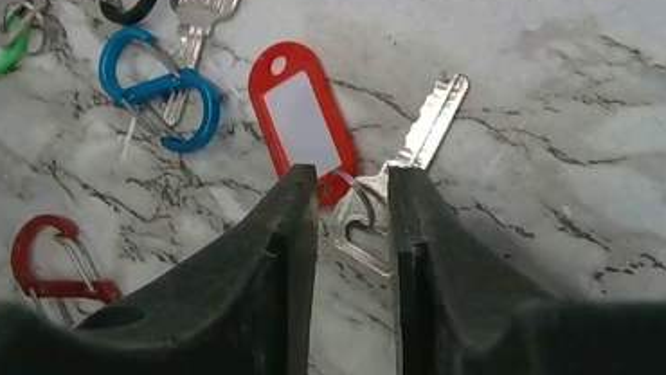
### To drag the metal key at pixel 427,132 away from the red tag at pixel 303,128, should I pull it leftward in the picture?
no

### To slide the red tag at pixel 303,128 toward the metal key at pixel 427,132, which way do I push it, left or right, from the camera's view?
right

